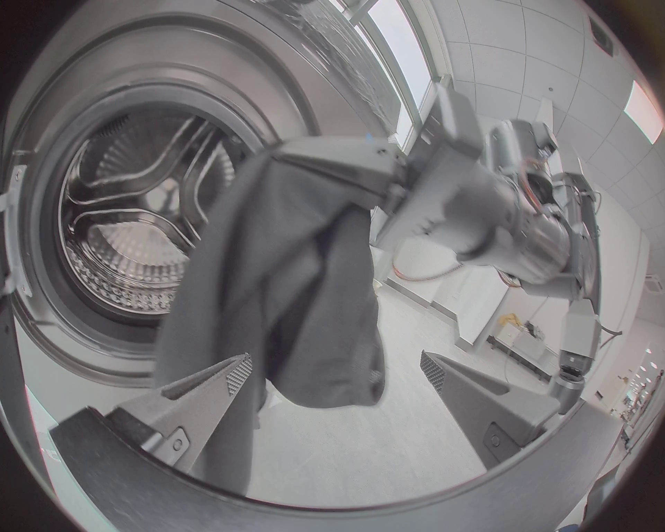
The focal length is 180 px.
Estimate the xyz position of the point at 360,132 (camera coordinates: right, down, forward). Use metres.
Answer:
(0.045, -0.211, 0.243)

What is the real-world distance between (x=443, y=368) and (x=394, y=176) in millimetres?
98

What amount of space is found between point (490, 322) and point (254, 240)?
188.2cm

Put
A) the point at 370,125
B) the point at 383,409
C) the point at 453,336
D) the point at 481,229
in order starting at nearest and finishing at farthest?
the point at 481,229 < the point at 370,125 < the point at 383,409 < the point at 453,336

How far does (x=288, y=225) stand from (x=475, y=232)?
0.335 ft

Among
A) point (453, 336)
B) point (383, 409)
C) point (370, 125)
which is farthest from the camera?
point (453, 336)

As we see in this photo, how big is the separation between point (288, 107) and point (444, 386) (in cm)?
27.9

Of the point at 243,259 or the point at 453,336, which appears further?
the point at 453,336

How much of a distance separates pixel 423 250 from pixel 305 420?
6.877 ft

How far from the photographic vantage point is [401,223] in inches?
3.62

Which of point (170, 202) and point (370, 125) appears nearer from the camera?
point (370, 125)

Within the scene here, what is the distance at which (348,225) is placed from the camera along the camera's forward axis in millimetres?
105

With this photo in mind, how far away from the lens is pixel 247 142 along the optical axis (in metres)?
0.153

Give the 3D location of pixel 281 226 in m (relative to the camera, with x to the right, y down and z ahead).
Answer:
(-0.028, -0.021, 0.096)

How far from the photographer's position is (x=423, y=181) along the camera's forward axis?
2.65 inches

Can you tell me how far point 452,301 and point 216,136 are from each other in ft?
8.786

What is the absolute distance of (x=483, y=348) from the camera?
4.889ft

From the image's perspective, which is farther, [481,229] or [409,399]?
[409,399]

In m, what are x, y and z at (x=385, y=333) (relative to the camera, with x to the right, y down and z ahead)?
(0.366, 0.467, 1.165)

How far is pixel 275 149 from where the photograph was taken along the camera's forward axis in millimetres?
94

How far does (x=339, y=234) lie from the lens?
10.5 centimetres

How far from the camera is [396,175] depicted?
79mm

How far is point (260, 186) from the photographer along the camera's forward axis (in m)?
0.093
